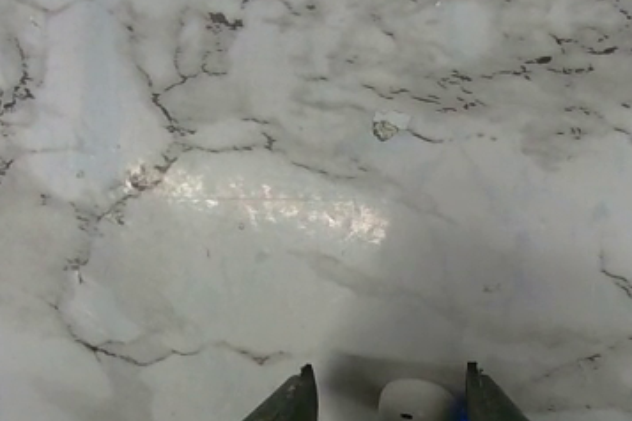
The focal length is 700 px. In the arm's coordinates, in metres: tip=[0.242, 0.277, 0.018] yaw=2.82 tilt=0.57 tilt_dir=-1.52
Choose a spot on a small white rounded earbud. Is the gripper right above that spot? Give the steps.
Small white rounded earbud: pixel (420, 409)
Going straight down, the gripper lands at: (395, 386)
Gap right in the picture ≈ 0.005 m
Gap up in the picture ≈ -0.003 m
Picture right, in the arm's axes = (cos(yaw), sin(yaw)) = (cos(2.82), sin(2.82)) = (-0.949, 0.316)
Picture up, in the arm's axes = (-sin(yaw), cos(yaw)) = (-0.316, -0.949)
Move = gap right × picture right + gap up × picture up = 0.005 × (-0.949, 0.316) + (-0.003) × (-0.316, -0.949) = (-0.004, 0.004) m
Target = tip + move = (0.242, 0.277) + (-0.004, 0.004) = (0.238, 0.281) m
Distance to move = √((-0.004)² + 0.004²) = 0.006 m
Lined up (within 0.02 m)? 0.006 < 0.02, so yes
